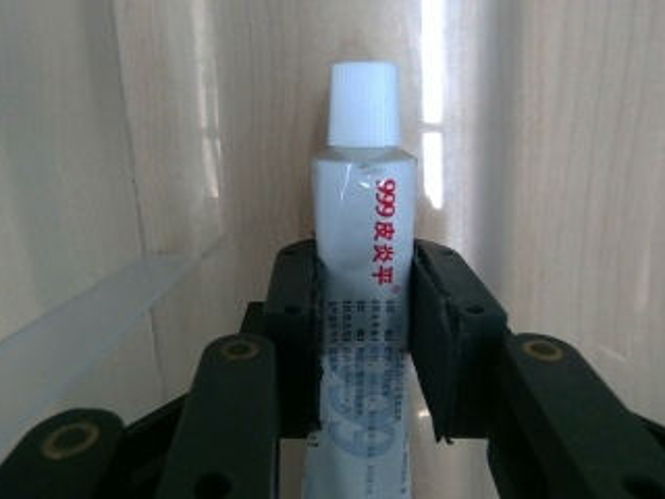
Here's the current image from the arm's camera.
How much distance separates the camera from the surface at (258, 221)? 11.9 cm.
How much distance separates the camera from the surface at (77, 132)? 11.3 cm.
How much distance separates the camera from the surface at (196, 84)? 11.1 cm.
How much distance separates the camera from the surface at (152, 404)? 13.2 cm.
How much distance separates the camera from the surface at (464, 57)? 11.1 cm.
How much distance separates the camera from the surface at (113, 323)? 12.4 cm.
